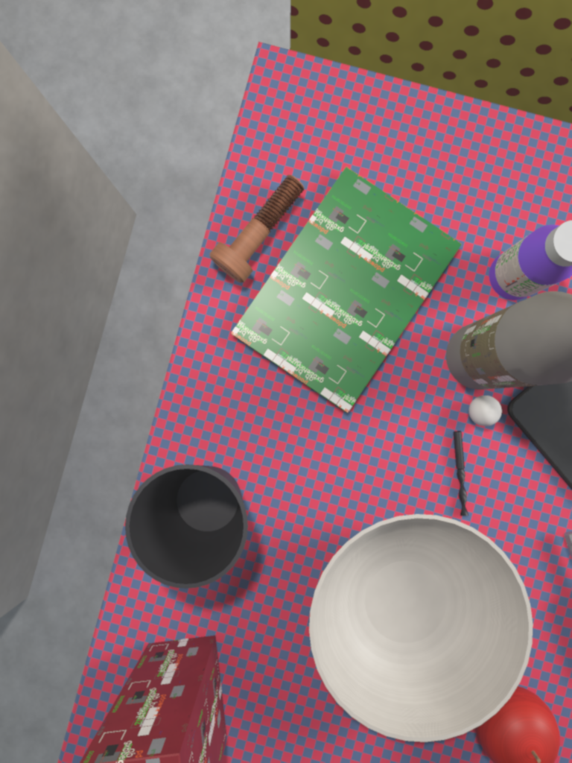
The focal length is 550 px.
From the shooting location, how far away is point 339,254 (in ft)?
1.58

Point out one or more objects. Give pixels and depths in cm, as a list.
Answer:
- bottle (534, 262): 41.4 cm
- bowl (421, 627): 47.6 cm

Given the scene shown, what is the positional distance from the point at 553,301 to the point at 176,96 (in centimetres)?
116.9

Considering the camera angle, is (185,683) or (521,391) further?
(521,391)

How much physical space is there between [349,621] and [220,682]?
124 mm

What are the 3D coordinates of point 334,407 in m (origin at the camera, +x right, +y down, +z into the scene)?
(0.044, 0.023, 0.488)

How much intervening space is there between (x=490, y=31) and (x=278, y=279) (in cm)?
41.7

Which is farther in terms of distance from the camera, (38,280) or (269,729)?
(38,280)

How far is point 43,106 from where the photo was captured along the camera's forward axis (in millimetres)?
767

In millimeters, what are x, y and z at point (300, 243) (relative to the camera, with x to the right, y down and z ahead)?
(13, -122, 483)

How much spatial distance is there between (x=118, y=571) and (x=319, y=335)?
27.3 cm

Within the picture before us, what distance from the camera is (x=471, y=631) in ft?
1.53

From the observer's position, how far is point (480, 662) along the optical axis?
0.45 metres

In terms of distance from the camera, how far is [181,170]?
1239 mm

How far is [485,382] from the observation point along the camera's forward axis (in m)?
0.43

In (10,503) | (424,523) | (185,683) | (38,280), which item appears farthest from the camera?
(10,503)

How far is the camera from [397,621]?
1.563ft

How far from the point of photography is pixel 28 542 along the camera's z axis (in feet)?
3.69
